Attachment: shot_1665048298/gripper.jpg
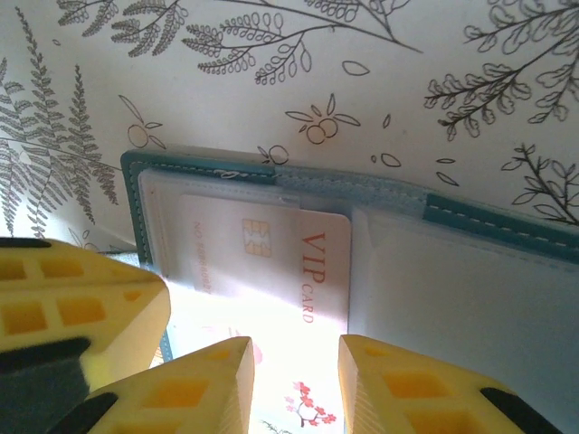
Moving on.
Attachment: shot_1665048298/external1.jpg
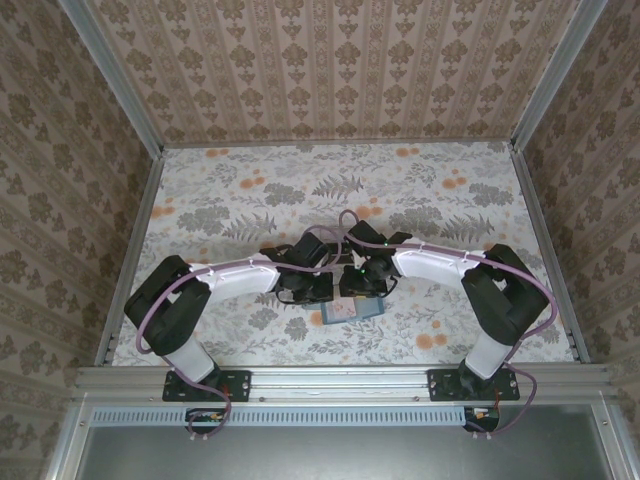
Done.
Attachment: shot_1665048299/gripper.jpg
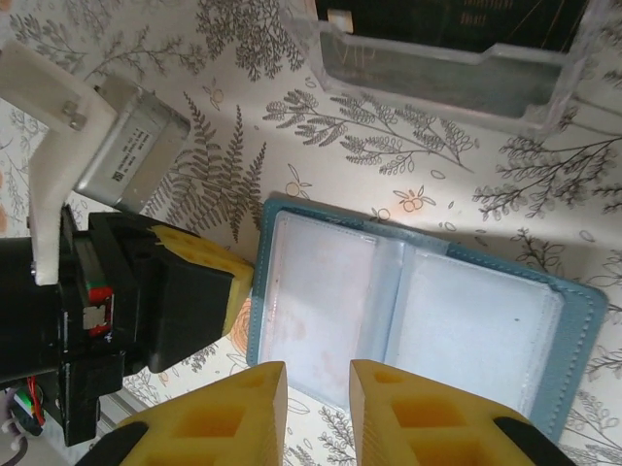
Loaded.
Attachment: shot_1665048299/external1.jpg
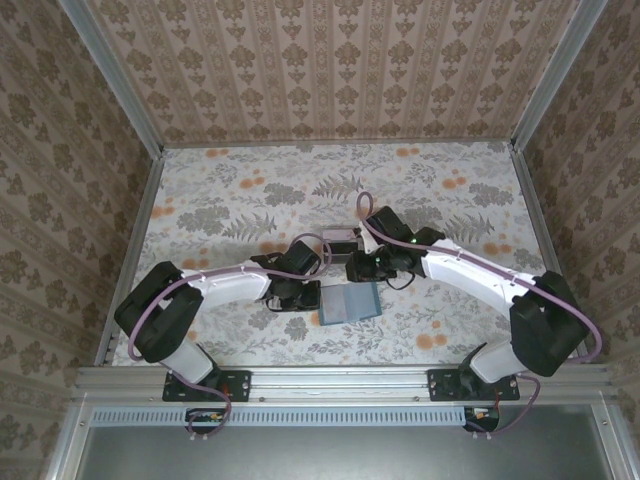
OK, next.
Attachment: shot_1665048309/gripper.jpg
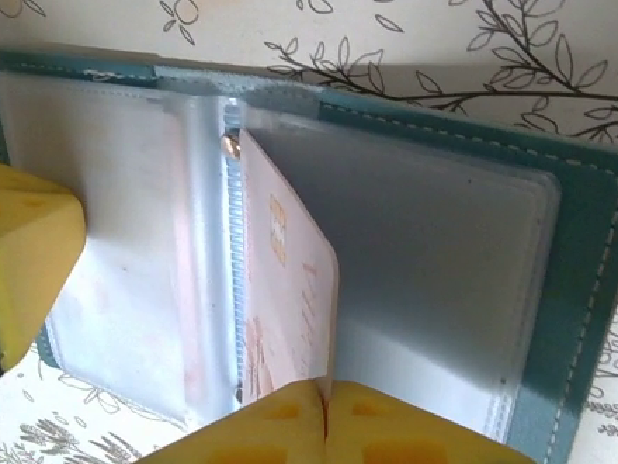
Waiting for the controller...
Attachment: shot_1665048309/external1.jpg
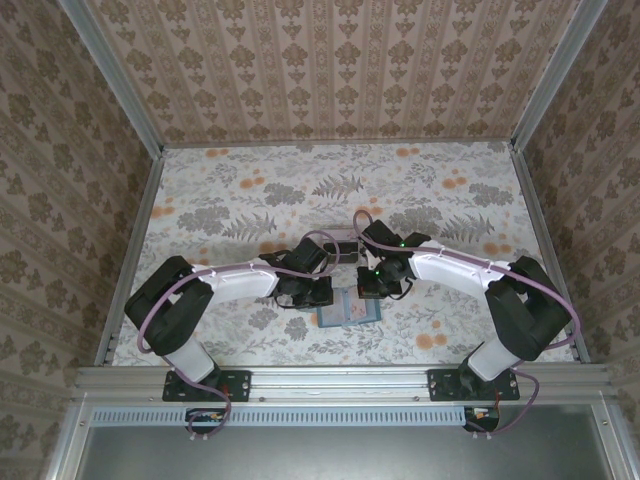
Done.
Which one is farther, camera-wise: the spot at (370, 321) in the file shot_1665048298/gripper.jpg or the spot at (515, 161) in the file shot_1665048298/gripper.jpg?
The spot at (370, 321) in the file shot_1665048298/gripper.jpg
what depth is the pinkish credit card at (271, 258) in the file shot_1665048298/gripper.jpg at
10.2 cm
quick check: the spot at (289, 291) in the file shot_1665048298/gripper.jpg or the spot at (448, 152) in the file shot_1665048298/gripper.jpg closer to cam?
The spot at (448, 152) in the file shot_1665048298/gripper.jpg
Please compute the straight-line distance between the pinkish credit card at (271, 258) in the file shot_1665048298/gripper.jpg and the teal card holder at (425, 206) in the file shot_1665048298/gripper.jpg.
4.4 cm
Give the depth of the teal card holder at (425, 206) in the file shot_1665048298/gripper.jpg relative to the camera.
8.6 cm
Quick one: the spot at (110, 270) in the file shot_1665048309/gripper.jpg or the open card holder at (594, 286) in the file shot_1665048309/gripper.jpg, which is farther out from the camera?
The spot at (110, 270) in the file shot_1665048309/gripper.jpg
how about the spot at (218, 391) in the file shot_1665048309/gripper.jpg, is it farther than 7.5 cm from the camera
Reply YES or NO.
YES
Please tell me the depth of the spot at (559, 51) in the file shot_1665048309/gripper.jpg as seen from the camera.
9.1 cm
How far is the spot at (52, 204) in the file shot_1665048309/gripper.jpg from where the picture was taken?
13.1 cm
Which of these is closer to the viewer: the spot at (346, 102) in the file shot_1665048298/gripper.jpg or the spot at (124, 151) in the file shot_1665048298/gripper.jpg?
The spot at (346, 102) in the file shot_1665048298/gripper.jpg
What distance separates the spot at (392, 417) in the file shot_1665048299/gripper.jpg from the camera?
6.4 cm
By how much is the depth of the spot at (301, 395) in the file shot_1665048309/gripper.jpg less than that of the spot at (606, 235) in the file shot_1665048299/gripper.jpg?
5.5 cm
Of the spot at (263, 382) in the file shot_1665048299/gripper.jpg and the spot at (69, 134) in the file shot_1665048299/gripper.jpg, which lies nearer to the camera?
The spot at (263, 382) in the file shot_1665048299/gripper.jpg
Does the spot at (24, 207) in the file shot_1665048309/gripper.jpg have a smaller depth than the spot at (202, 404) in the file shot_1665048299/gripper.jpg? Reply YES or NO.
NO
